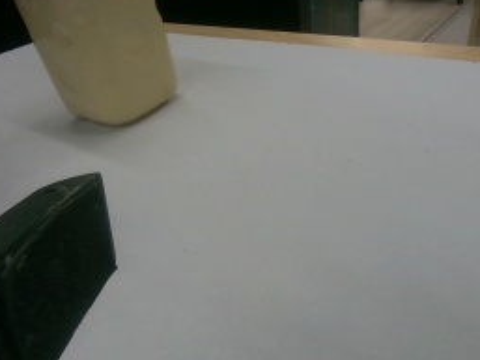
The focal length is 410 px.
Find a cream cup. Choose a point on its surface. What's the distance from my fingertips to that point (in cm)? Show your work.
Where the fingertips would meet: pixel (311, 221), depth ≈ 11.2 cm
Cream cup: pixel (98, 45), depth ≈ 29.8 cm
Forward = object depth − fingertip depth = 29.8 − 11.2 = 18.6 cm
Right of the fingertips ≈ -14.3 cm
Down from the fingertips ≈ -11.9 cm
Total distance = √(forward² + right² + down²) = √(18.6² + (-14.3)² + (-11.9)²) = 26.3 cm
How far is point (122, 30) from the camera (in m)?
0.306
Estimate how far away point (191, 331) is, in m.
0.176
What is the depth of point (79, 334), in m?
0.181
